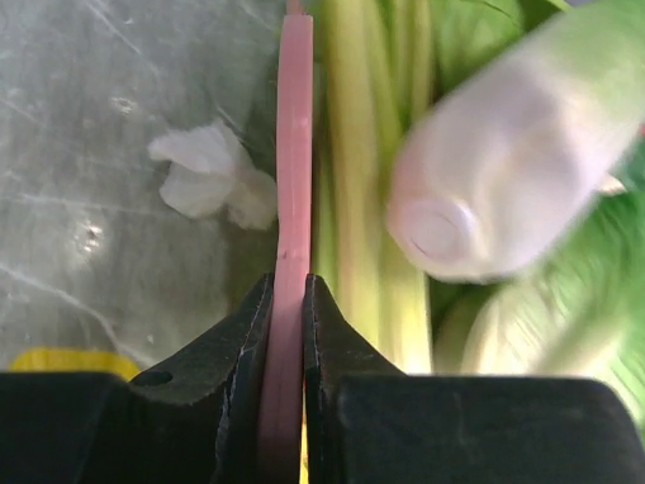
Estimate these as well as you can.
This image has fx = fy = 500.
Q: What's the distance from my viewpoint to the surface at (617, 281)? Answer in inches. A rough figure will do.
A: About 10 in.
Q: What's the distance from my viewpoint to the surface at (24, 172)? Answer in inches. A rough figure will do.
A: About 9 in.
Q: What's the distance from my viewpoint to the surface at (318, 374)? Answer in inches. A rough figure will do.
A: About 3 in.
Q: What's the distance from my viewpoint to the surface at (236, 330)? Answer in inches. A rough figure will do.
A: About 4 in.
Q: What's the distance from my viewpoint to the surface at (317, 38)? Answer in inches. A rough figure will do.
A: About 8 in.
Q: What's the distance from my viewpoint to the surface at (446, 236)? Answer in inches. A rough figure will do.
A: About 7 in.
